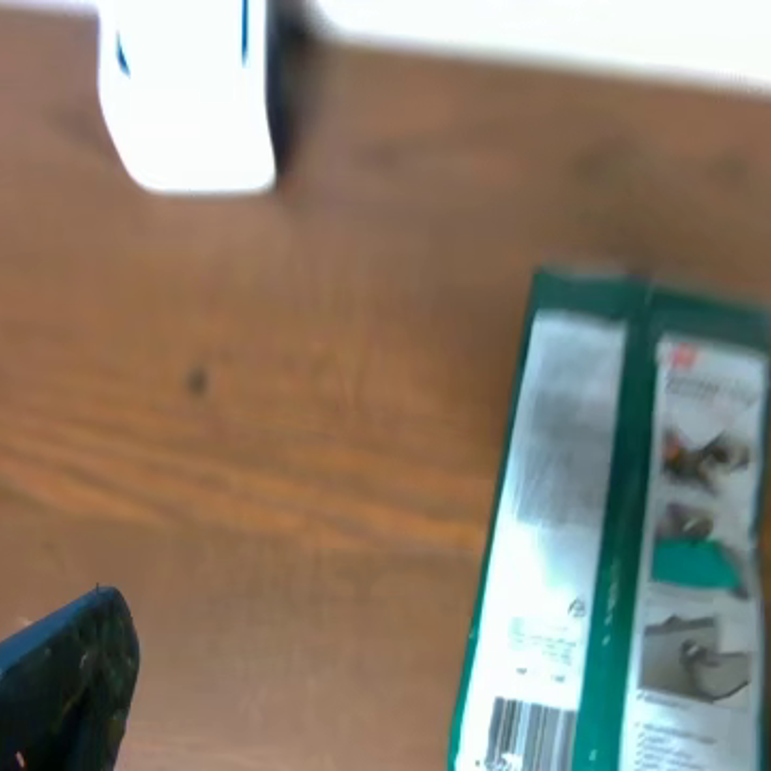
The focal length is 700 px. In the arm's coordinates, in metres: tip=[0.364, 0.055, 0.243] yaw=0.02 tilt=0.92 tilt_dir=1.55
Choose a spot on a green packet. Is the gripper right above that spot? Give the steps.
Green packet: pixel (613, 493)
Where the gripper would land: (441, 716)
Offset right in the picture ≈ 0.081 m
Offset up in the picture ≈ 0.098 m
Picture right, in the arm's axes = (cos(yaw), sin(yaw)) = (cos(0.02), sin(0.02)) = (1.000, 0.020)
Picture up, in the arm's axes = (-sin(yaw), cos(yaw)) = (-0.020, 1.000)
Move = offset right × picture right + offset up × picture up = 0.081 × (1.000, 0.020) + 0.098 × (-0.020, 1.000) = (0.079, 0.100) m
Goal = tip + move = (0.364, 0.055) + (0.079, 0.100) = (0.443, 0.155) m
Distance to move = √(0.079² + 0.100²) = 0.127 m
Lined up (within 0.02 m)? 0.127 ≥ 0.02, so no
